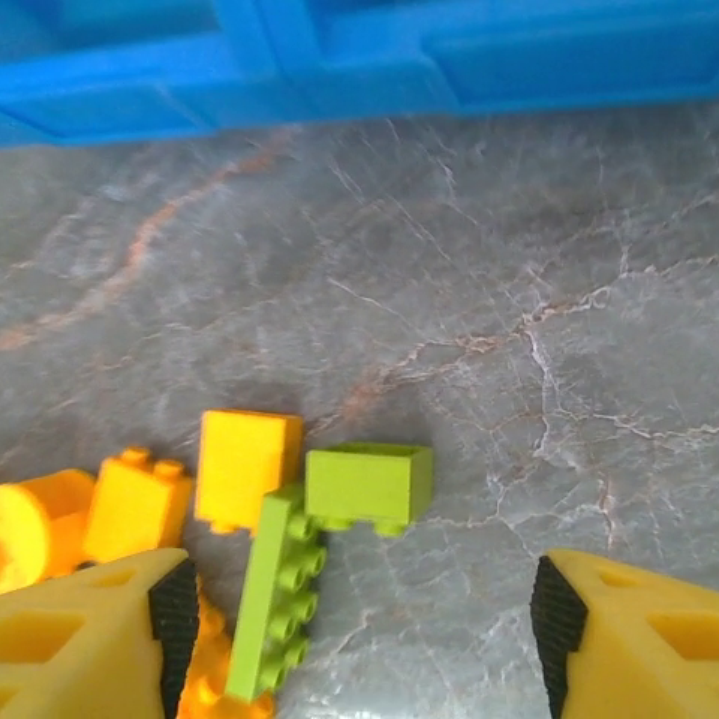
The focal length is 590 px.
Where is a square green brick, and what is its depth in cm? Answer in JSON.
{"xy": [372, 483], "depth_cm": 16.8}
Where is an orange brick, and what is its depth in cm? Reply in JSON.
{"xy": [141, 498], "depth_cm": 21.2}
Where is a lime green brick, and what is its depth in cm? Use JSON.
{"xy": [277, 602], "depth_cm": 18.1}
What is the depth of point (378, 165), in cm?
20.7
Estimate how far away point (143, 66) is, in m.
0.17
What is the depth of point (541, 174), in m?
0.19
